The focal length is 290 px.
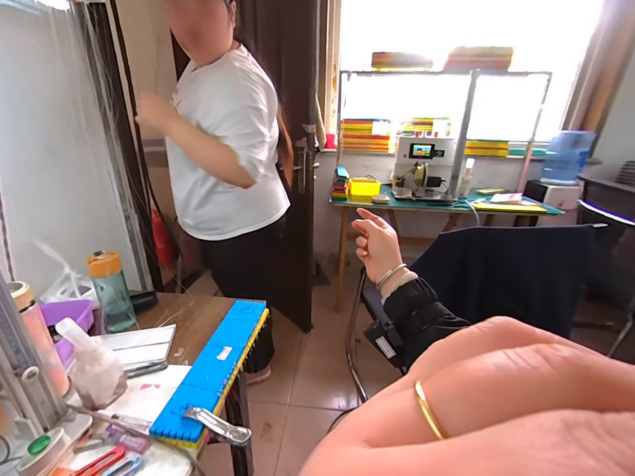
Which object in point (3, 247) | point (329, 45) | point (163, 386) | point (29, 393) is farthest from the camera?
point (329, 45)

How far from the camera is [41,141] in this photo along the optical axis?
0.766 meters

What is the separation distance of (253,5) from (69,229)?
3.973 feet

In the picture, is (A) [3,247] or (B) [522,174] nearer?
(A) [3,247]

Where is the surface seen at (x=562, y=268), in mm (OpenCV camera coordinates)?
(571, 72, 666)

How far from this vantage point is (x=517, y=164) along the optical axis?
5.973ft

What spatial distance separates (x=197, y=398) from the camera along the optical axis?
49.8 centimetres

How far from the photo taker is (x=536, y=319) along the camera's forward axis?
2.378 feet

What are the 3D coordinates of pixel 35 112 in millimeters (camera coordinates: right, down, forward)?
(-730, -324, 741)

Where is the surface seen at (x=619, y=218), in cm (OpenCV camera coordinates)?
(129.6, -8.3, 122.8)

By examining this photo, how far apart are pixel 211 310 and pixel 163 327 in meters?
0.116

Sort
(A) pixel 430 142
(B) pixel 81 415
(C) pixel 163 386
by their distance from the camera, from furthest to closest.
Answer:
(A) pixel 430 142 > (C) pixel 163 386 > (B) pixel 81 415

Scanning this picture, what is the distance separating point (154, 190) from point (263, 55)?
97.9 centimetres

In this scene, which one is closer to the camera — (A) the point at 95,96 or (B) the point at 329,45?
(A) the point at 95,96

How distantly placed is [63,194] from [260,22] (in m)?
1.090

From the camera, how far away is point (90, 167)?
2.985 ft

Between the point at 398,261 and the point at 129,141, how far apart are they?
42.84 inches

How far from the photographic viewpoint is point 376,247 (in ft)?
1.555

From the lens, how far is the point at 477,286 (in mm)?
759

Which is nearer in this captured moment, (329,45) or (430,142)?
(430,142)

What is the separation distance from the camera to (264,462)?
3.292 feet

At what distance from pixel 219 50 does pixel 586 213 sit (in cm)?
174.9

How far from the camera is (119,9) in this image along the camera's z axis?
1.464 metres
